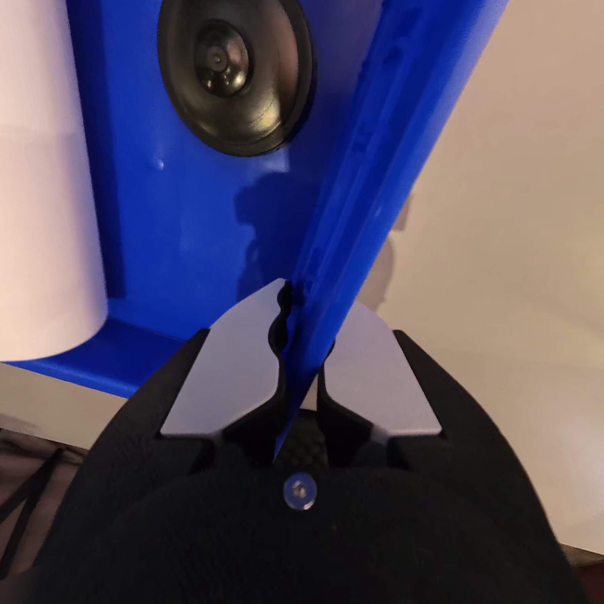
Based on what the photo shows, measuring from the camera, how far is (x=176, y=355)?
8.7cm

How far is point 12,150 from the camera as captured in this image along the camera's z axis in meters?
0.112

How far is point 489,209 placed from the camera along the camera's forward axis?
147 millimetres

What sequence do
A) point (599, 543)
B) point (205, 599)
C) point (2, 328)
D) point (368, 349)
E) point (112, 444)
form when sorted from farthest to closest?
point (599, 543), point (2, 328), point (368, 349), point (112, 444), point (205, 599)

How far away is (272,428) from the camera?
74 mm

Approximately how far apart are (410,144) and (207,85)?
0.341ft

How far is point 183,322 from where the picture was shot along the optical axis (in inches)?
8.21

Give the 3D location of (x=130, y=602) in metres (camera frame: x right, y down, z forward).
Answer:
(-0.024, 0.042, 0.039)

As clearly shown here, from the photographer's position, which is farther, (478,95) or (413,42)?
(478,95)

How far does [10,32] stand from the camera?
3.88 inches

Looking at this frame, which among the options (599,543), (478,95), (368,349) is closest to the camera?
(368,349)

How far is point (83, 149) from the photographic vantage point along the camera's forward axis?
5.38 inches

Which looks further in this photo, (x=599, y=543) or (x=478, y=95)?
(x=599, y=543)

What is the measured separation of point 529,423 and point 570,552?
2.789 m

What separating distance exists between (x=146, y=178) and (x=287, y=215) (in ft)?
0.274

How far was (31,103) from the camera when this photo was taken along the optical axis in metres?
0.110

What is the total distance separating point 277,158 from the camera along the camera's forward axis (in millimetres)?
142

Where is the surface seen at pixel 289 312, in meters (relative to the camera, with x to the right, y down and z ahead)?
(-0.006, 0.005, 0.126)

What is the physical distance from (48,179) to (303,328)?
0.438 ft

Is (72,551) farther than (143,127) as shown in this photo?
No

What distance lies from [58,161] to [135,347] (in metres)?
0.129

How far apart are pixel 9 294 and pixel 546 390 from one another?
1.142 ft

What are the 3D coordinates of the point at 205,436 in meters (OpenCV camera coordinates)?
(-0.022, 0.031, 0.064)
